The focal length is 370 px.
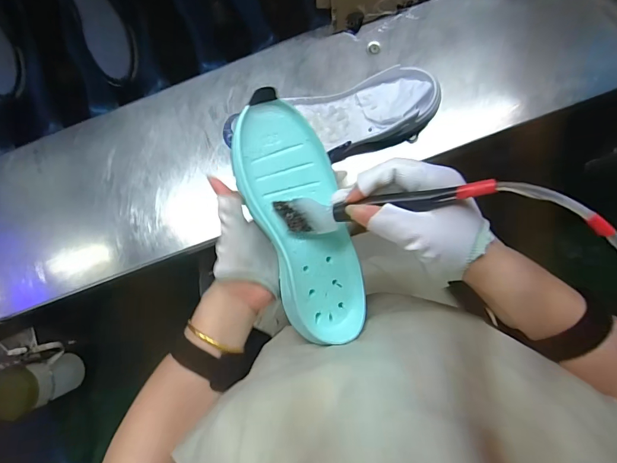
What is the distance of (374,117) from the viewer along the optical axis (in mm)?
482

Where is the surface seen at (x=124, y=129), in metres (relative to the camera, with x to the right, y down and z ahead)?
(-0.267, -0.148, 0.517)

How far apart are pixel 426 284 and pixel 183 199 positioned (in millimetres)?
359

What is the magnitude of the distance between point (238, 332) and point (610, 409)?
10.36 inches

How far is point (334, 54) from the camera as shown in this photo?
0.527 metres

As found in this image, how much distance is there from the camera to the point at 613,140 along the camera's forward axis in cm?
61.6

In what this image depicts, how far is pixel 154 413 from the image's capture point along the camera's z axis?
0.308 metres

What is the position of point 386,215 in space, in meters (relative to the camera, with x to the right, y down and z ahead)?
(0.057, -0.012, 0.282)

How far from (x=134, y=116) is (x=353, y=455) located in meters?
0.510

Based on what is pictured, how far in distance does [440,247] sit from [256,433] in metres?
0.177

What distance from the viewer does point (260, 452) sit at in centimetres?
20.5

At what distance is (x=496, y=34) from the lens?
0.510 meters

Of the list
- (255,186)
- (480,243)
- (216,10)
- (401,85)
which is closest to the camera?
(480,243)

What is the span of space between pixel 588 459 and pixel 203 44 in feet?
2.099

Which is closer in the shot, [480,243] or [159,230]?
[480,243]

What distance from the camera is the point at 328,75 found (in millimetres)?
520

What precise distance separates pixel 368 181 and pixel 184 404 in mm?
243

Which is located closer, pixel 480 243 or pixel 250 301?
pixel 480 243

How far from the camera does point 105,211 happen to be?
507mm

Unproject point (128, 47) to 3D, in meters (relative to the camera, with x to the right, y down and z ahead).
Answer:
(-0.287, -0.293, 0.567)

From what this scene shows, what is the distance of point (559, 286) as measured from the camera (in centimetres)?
29.9

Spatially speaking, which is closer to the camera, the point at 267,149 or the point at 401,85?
the point at 267,149

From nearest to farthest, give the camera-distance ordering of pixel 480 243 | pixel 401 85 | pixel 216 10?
pixel 480 243
pixel 401 85
pixel 216 10
